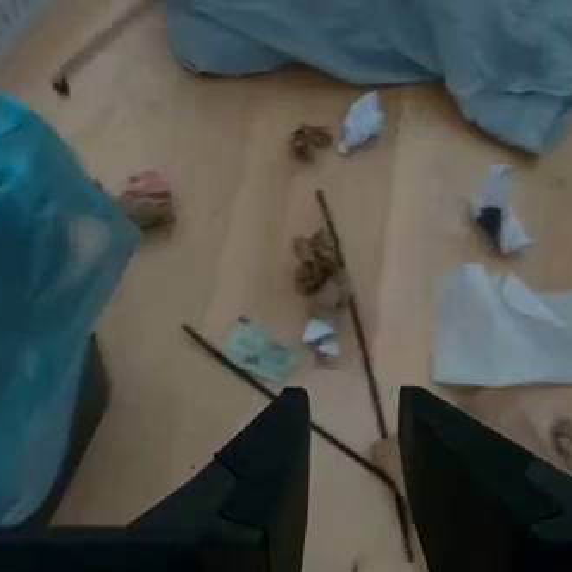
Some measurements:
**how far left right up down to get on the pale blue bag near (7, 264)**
Left 11.6 cm / up 0.6 cm

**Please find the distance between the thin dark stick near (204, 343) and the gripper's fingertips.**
31.9 cm

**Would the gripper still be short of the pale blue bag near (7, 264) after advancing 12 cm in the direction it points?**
No

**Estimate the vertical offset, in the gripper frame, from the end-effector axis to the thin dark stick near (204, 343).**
Down 10.7 cm

